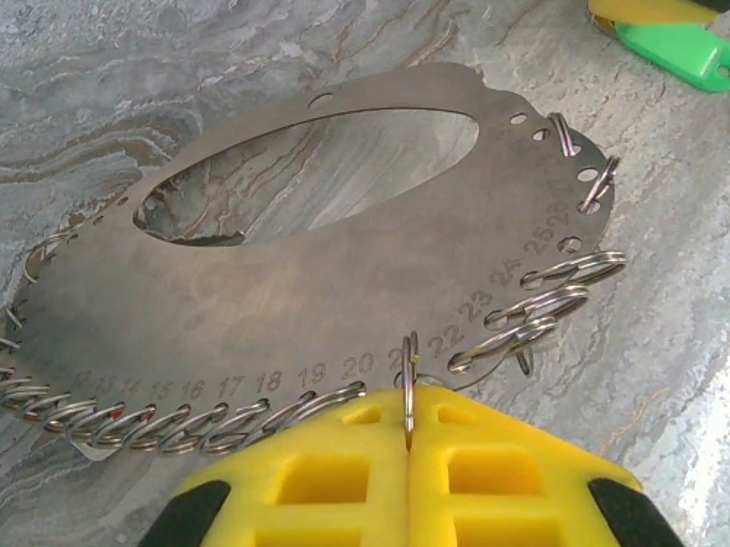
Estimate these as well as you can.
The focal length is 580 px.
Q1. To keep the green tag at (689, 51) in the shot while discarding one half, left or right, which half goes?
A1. left

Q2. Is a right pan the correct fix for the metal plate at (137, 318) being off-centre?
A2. no

